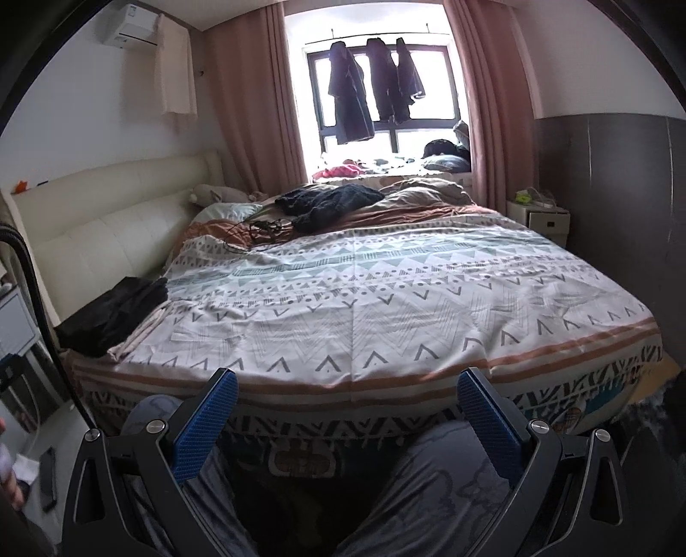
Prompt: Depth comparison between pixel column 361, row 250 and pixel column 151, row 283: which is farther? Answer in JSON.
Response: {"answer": "pixel column 361, row 250"}

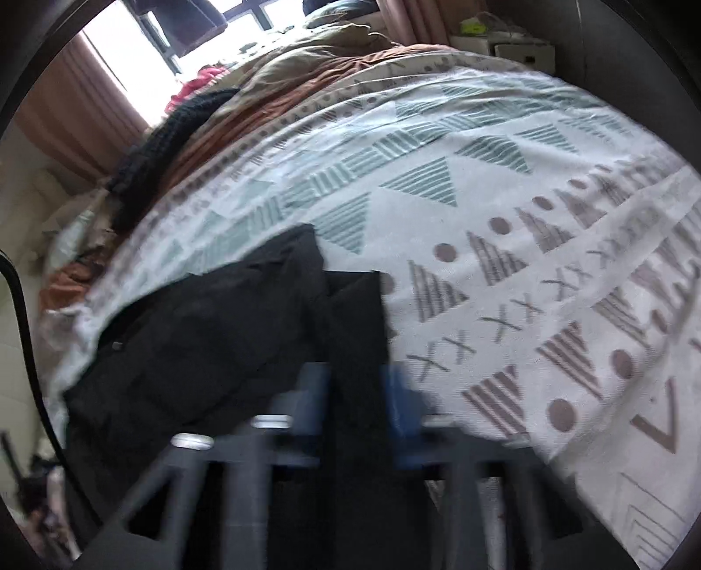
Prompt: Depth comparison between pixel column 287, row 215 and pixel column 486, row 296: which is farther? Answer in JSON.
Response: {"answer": "pixel column 287, row 215"}

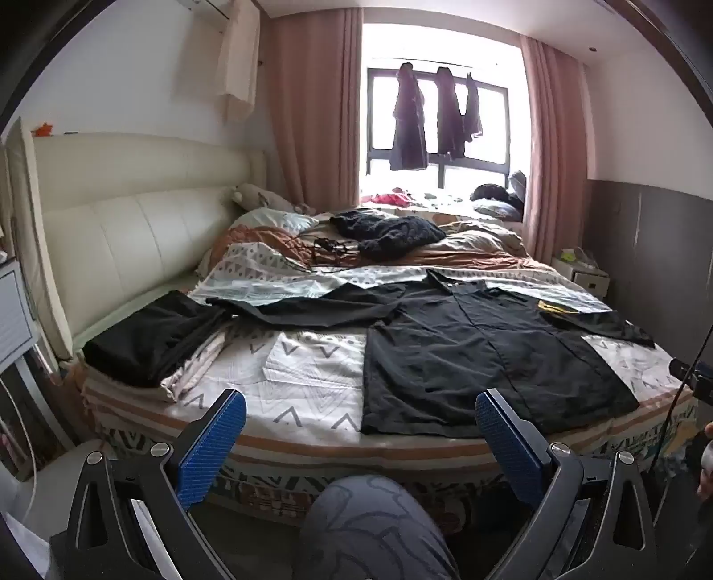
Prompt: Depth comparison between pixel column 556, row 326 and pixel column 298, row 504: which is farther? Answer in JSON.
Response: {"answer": "pixel column 556, row 326"}

